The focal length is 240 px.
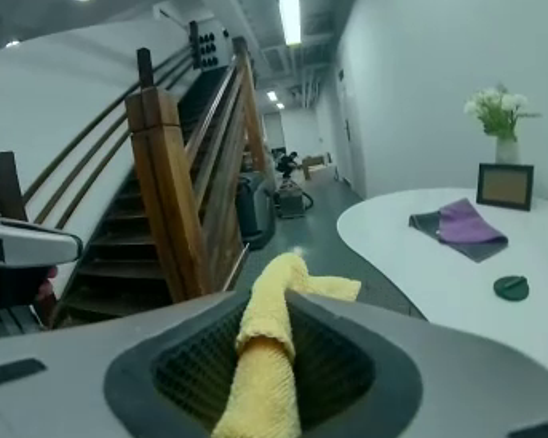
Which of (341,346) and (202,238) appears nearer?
(341,346)

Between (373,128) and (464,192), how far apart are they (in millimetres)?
1697

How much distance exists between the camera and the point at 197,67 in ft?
13.070

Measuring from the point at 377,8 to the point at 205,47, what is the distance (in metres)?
3.900

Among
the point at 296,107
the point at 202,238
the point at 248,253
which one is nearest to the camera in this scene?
the point at 202,238

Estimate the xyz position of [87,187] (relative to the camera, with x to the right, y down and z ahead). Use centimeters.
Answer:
(-173.0, -22.9, 187.6)

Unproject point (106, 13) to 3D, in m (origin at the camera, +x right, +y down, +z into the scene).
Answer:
(-2.491, -2.884, 2.255)

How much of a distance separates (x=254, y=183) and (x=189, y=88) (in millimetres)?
2697

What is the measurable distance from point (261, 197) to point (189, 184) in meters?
1.438

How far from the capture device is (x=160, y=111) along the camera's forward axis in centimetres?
77.8

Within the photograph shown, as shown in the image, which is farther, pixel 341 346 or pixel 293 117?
pixel 293 117

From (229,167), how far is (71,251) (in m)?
1.877

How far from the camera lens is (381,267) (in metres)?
0.447

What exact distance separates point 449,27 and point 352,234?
95.3 centimetres

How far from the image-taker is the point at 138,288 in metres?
1.588

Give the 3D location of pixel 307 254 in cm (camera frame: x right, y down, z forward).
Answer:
(29.6, 32.2, 214.1)

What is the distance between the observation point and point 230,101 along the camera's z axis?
200.2 cm

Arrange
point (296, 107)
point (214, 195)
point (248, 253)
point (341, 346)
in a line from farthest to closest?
point (296, 107), point (248, 253), point (214, 195), point (341, 346)

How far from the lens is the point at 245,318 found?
0.339 feet

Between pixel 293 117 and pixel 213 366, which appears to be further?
pixel 293 117

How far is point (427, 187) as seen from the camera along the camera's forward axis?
1.289 meters

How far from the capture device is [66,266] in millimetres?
1621

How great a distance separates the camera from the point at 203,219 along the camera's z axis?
133.7cm
